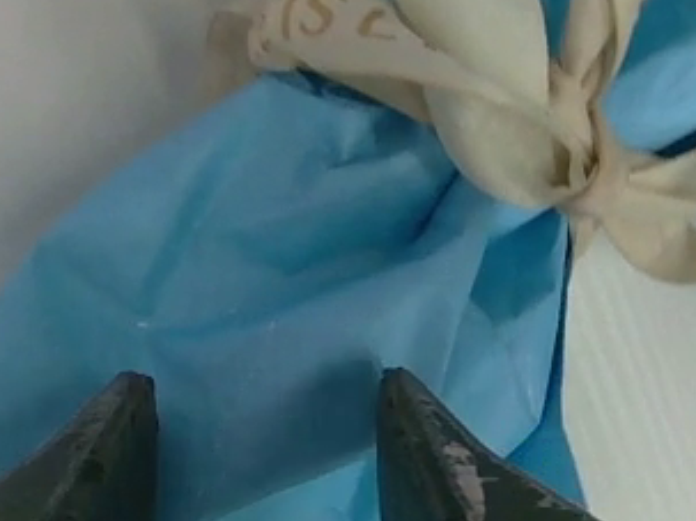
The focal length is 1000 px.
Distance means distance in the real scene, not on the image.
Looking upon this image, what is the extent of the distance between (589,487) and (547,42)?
11.2 cm

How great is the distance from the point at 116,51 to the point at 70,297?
5.8 centimetres

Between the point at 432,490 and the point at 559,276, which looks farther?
the point at 559,276

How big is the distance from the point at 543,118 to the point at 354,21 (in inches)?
1.34

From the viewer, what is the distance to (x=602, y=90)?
0.567ft

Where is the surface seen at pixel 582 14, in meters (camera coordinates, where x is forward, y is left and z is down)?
(0.170, -0.039, -0.041)

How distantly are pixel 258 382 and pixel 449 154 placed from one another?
48mm

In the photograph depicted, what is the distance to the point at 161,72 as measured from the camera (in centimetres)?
19.4

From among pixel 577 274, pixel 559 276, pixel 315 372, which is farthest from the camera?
pixel 577 274

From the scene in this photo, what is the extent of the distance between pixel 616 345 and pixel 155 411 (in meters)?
0.129

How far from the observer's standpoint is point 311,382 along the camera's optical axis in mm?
149

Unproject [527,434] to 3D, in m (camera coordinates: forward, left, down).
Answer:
(0.172, -0.030, 0.030)

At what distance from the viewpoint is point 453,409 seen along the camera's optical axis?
0.162 m

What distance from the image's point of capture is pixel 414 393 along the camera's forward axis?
0.132 metres

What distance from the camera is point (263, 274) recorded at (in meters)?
0.160

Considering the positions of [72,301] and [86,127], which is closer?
[72,301]

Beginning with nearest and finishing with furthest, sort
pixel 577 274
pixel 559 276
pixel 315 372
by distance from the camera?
pixel 315 372 → pixel 559 276 → pixel 577 274

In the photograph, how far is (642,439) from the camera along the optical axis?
233 mm

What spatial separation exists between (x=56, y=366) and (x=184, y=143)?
0.135ft

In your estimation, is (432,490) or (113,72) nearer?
(432,490)

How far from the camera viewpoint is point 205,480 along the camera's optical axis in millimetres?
147

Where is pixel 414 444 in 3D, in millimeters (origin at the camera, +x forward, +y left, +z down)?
(113, -7, 21)

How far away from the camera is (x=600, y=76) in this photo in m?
0.173
